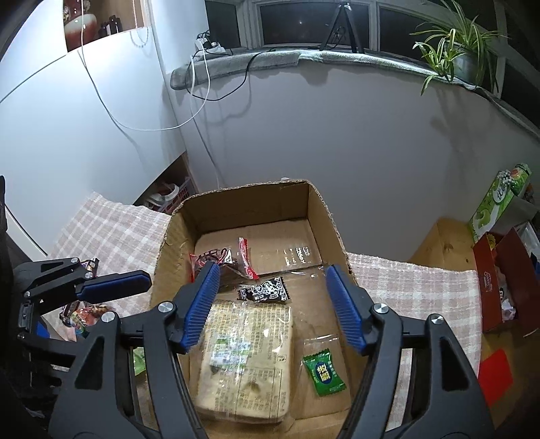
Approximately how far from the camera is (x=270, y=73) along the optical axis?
0.445 m

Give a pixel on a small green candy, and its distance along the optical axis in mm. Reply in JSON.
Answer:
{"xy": [324, 371], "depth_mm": 138}

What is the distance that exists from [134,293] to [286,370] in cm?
12.7

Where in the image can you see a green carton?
(500, 203)

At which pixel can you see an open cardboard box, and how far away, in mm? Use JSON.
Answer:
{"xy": [250, 192], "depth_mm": 245}

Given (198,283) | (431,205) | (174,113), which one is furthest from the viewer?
(174,113)

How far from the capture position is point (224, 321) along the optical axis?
0.160 m

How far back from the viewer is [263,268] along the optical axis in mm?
232

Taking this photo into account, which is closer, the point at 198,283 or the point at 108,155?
the point at 198,283

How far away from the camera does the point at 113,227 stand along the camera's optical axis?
307mm

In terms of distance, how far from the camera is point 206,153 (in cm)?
71.6

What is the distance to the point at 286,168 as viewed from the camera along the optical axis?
25.42 inches

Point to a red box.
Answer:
[503, 280]

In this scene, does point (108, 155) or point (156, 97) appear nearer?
point (108, 155)

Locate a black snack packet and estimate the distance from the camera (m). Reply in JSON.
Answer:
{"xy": [265, 292], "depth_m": 0.204}

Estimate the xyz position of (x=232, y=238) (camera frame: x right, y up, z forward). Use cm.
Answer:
(-5.1, -3.2, 26.5)

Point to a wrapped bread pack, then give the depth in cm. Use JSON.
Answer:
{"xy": [246, 358], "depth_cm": 13.5}

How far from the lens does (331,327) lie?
0.176 m

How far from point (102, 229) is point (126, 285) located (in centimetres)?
30.5

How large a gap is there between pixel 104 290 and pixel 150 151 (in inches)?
24.13

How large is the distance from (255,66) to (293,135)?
0.223 metres

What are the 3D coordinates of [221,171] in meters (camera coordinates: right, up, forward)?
(-0.185, 0.159, 0.754)

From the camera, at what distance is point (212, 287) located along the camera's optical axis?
102mm
